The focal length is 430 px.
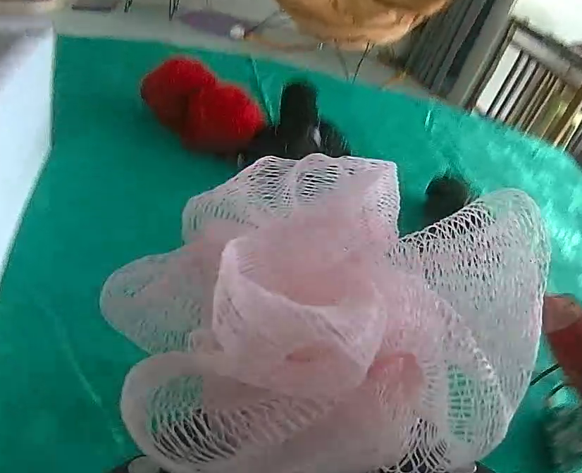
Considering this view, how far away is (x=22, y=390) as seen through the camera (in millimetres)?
161

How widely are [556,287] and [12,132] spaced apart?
17.67 inches

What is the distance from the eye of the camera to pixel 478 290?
7.9 centimetres

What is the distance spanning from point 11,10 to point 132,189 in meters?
2.456

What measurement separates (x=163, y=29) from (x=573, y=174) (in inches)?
79.90

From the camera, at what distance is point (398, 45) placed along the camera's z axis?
2557mm

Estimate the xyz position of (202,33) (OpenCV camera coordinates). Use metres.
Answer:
(-0.461, -1.069, 2.072)

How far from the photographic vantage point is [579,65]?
158.7cm

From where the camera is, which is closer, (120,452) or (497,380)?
(497,380)

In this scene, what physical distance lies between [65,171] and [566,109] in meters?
2.096

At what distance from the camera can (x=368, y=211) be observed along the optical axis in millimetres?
90

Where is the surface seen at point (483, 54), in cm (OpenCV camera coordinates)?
(108.1, -105.9, 215.8)

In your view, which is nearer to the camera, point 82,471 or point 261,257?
point 261,257

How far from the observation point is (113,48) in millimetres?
448

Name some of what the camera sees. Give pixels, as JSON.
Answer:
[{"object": "pink mesh bath pouf", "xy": [329, 318]}]

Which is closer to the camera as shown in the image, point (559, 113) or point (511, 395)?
point (511, 395)

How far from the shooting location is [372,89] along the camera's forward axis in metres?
0.577

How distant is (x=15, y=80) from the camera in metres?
0.177
